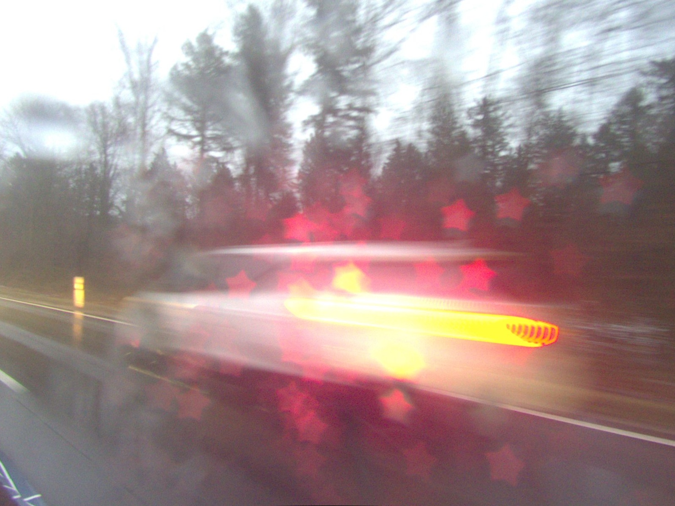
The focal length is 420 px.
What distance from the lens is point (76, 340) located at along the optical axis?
48.3 ft

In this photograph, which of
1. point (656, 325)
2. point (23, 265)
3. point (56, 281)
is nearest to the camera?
point (656, 325)

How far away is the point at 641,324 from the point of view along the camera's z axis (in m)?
2.05

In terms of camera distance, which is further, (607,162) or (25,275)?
(25,275)

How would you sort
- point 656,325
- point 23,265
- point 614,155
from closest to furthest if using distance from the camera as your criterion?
point 656,325, point 614,155, point 23,265

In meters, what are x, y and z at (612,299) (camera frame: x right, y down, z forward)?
(1.46, 0.24, 2.26)

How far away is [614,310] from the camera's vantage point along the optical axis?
7.30ft

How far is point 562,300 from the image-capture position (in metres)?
2.38

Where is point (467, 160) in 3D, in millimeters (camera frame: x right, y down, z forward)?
(4286, -2976, 13943)

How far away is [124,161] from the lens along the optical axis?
4557 centimetres

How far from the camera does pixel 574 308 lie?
2.33 meters

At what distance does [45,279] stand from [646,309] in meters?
40.0

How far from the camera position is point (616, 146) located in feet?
37.4

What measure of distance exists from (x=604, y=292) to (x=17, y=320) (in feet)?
44.5

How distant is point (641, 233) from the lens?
8.75 m

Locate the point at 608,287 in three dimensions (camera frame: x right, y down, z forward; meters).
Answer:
(1.47, 0.18, 2.30)

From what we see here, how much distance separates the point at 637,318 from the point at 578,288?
0.30 m

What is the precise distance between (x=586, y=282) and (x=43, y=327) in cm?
1125

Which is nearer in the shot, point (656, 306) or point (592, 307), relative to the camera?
point (656, 306)

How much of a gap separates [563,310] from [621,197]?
10650mm

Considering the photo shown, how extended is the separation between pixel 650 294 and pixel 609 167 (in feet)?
36.9

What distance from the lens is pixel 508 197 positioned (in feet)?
9.09

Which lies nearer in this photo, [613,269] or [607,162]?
[613,269]
